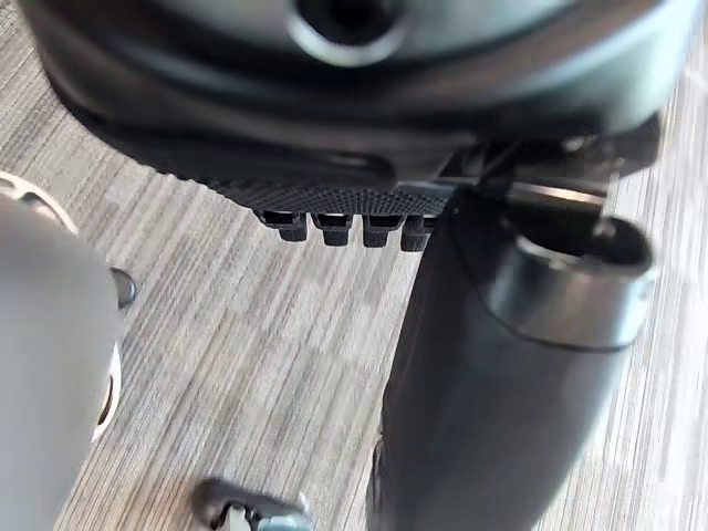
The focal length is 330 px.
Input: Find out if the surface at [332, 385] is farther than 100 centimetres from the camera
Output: no
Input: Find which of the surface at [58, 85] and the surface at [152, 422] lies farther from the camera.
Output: the surface at [152, 422]
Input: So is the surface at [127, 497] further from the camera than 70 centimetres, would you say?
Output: no
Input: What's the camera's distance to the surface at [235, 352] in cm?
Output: 54.1 centimetres
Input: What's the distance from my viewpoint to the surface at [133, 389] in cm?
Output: 49.7 centimetres
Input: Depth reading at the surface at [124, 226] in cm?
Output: 50.8 centimetres
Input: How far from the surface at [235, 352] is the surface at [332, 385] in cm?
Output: 17.4 centimetres
